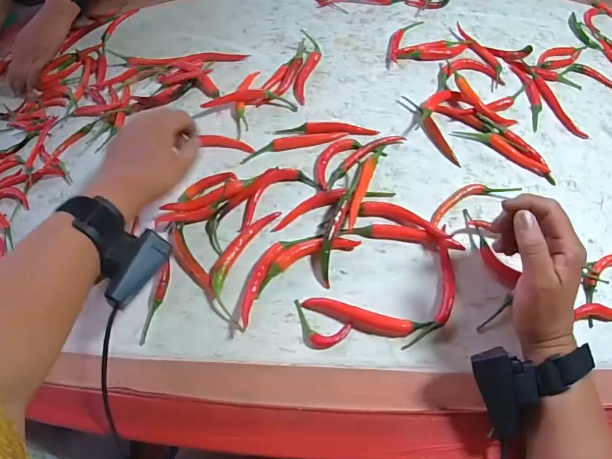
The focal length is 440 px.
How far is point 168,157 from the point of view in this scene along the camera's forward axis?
14.68 inches

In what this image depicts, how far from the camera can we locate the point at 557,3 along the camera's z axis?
0.514 m

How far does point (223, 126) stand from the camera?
471 mm

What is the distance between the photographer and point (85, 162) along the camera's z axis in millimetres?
478

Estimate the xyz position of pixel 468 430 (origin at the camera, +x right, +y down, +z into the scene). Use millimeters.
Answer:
(139, 159, 314)

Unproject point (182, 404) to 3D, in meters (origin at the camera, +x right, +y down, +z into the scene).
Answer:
(-0.106, 0.150, 0.344)

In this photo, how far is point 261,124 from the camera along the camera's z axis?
0.469m

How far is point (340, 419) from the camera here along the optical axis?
1.080 ft

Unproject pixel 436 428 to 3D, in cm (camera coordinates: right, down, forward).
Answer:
(10.9, 15.5, 31.5)

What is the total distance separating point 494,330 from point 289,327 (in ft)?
0.619

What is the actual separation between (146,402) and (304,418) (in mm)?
142

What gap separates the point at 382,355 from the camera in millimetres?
364

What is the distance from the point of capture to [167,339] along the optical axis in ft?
1.259

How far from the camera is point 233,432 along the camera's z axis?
12.84 inches

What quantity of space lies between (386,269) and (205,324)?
0.174 metres
